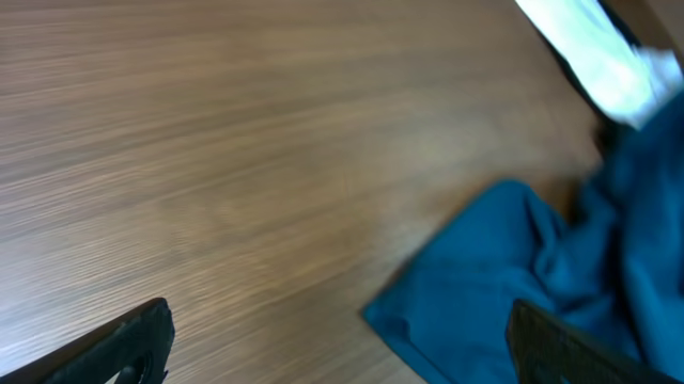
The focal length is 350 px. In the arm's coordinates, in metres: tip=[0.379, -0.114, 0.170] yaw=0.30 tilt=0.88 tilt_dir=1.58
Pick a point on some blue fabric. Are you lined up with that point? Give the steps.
Blue fabric: at (596, 270)
Spot straight below the gripper: (261, 322)
Error right in the picture ~ 0.344 m
Error up in the picture ~ 0.055 m
Picture right, in the arm's axes = (cos(yaw), sin(yaw)) = (cos(0.30), sin(0.30)) = (0.955, 0.296)
Picture up, in the arm's axes = (-sin(yaw), cos(yaw)) = (-0.296, 0.955)
Move = error right * picture right + error up * picture up = 0.344 * (0.955, 0.296) + 0.055 * (-0.296, 0.955) = (0.312, 0.154) m
Target = tip + move = (0.379, -0.114) + (0.312, 0.154) = (0.691, 0.040) m
Length of the move = sqrt(0.312**2 + 0.154**2) = 0.348 m
Lined up (within 0.02 m)? 0.348 >= 0.02, so no
